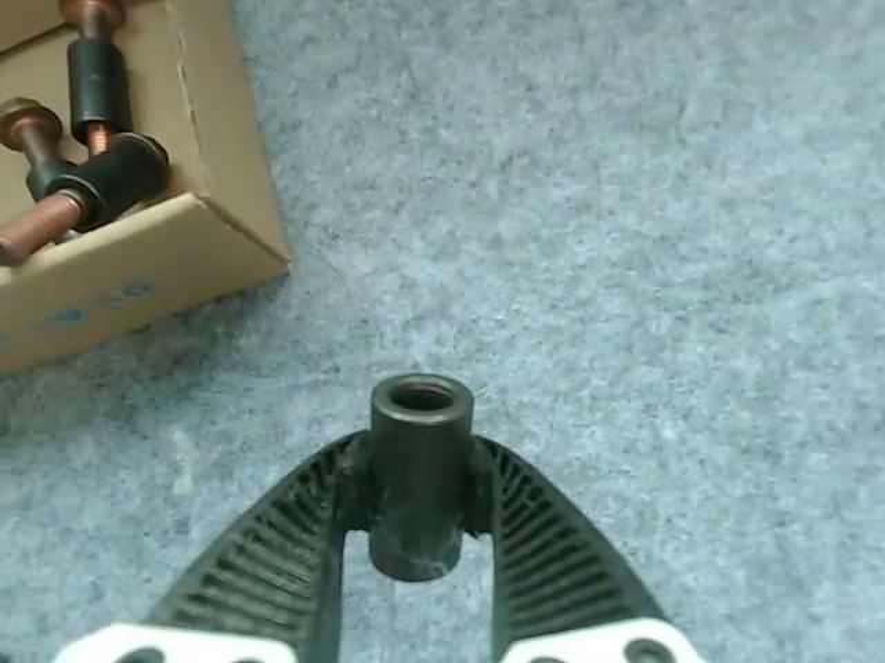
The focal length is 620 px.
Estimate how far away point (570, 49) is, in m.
0.200
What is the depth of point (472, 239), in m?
0.191
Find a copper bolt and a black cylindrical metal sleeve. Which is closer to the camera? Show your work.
Copper bolt: at (38, 227), depth ≈ 16.1 cm
Black cylindrical metal sleeve: at (419, 441), depth ≈ 10.2 cm
Compare the depths: 10.2 < 16.1
Closer: black cylindrical metal sleeve
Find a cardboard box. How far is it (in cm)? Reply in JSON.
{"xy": [203, 242], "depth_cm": 16.8}
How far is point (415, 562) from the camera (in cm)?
11.2
